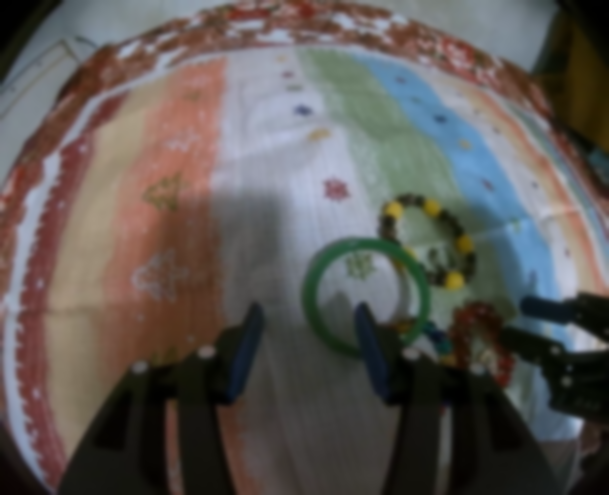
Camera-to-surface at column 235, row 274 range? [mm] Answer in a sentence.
The depth at the surface at column 235, row 274 is 135 mm.

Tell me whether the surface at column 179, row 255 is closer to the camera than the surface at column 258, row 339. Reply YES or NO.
NO

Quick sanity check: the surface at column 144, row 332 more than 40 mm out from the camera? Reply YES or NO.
YES

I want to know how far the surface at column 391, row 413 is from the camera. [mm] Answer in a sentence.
In this image, the depth of the surface at column 391, row 413 is roughly 106 mm.

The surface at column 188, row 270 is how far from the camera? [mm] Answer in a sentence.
The surface at column 188, row 270 is at a depth of 133 mm.

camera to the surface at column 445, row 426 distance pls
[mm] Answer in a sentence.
The picture puts the surface at column 445, row 426 at a depth of 100 mm.

